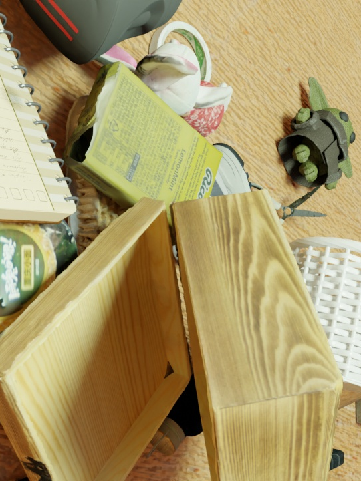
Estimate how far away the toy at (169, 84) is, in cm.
69.0
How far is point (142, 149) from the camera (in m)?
0.616
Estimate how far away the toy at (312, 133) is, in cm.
95.5
